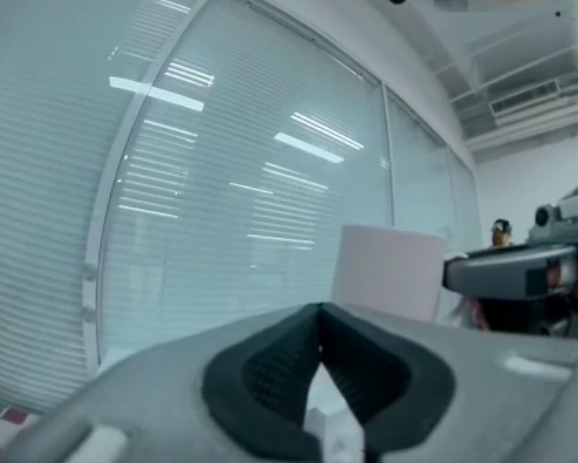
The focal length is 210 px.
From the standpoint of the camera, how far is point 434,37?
148.7 centimetres

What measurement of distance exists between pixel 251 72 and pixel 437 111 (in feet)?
7.554

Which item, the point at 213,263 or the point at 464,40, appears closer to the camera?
the point at 213,263

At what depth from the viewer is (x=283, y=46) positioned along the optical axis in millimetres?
798

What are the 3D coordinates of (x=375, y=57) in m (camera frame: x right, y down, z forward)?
(0.683, -1.390, 1.228)

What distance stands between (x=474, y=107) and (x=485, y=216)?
1744mm

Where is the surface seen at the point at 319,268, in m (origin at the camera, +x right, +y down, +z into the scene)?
(0.121, 0.152, 0.837)

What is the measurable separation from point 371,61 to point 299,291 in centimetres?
167.5

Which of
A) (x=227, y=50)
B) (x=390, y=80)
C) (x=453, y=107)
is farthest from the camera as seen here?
(x=453, y=107)

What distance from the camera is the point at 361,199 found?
990 mm

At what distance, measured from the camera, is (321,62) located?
3.024 feet

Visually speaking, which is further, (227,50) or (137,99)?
(227,50)

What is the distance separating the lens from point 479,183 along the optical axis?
2.447 meters

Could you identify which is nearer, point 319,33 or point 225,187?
point 225,187

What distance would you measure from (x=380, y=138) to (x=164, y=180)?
118.8cm

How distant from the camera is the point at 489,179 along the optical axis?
7.626 feet

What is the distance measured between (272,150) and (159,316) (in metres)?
0.675

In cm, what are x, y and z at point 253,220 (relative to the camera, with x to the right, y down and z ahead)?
(-12.3, -3.7, 70.9)

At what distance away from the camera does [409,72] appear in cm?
155.3

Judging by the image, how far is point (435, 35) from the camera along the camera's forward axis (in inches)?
54.35

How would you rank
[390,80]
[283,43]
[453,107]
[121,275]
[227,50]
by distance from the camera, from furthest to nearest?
[453,107] > [390,80] > [283,43] > [227,50] > [121,275]

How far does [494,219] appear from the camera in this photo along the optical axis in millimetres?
2214

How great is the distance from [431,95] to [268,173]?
2477 millimetres
